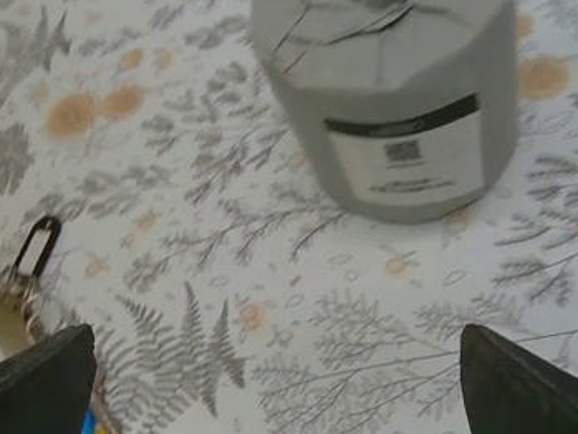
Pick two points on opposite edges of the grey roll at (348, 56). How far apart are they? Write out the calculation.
Physical size ~ 10.2 cm
Endpoints: (257, 58), (516, 54)
Size in the image = sqrt((516 - 257)**2 + (58 - 54)**2) = 259 px
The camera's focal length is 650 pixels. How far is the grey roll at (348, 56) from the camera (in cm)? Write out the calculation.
Distance = focal length * physical size / size in the image = 650 * 10.2 / 259 = 25.6 cm
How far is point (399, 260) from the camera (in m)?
0.325
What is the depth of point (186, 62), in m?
0.437
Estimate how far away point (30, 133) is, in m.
0.453
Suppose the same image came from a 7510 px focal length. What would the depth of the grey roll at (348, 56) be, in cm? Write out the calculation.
Distance = focal length * physical size / size in the image = 7510 * 10.2 / 259 = 295.8 cm
